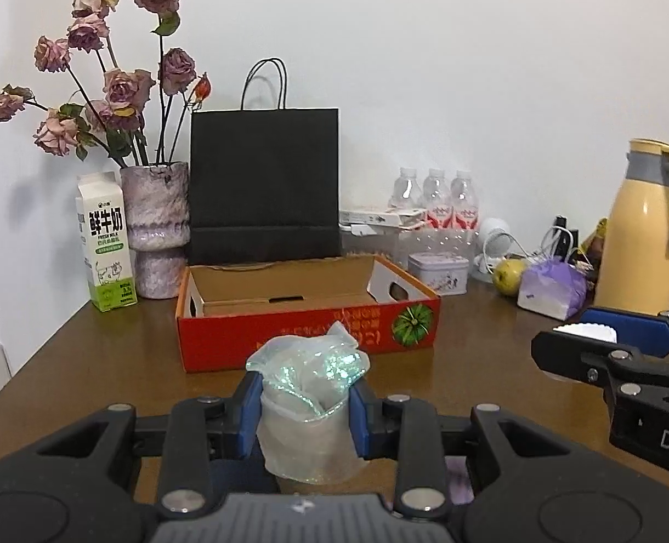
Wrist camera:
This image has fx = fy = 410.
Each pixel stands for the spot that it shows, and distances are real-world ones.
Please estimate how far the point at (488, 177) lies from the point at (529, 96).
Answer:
228 mm.
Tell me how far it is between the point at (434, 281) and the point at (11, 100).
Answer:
811 mm.
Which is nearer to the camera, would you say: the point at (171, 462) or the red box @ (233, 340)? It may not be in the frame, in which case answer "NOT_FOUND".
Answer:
The point at (171, 462).
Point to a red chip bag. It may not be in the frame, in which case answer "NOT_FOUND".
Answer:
NOT_FOUND
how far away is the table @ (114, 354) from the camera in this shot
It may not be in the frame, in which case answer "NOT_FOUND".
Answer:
482 mm.
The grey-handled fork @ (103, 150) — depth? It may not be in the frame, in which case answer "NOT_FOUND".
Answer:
NOT_FOUND
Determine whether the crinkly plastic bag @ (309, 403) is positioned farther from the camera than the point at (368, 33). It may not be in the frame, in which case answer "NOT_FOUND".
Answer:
No.
